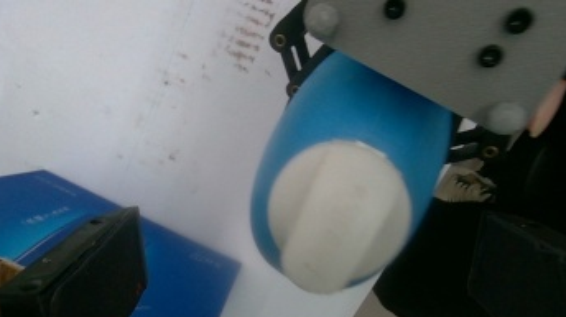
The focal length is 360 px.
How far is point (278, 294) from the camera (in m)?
0.41
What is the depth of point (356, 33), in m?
0.08
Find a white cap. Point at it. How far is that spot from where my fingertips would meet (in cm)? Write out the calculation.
Where the fingertips would meet: at (300, 221), depth ≈ 11.4 cm
White cap: at (338, 211), depth ≈ 8.2 cm
Ahead = object depth − fingertip depth = 8.2 − 11.4 = -3.2 cm
Right of the fingertips ≈ 0.6 cm
Down from the fingertips ≈ -0.4 cm
Total distance = √(ahead² + right² + down²) = √((-3.2)² + 0.6² + (-0.4)²) = 3.3 cm
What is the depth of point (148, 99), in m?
0.37
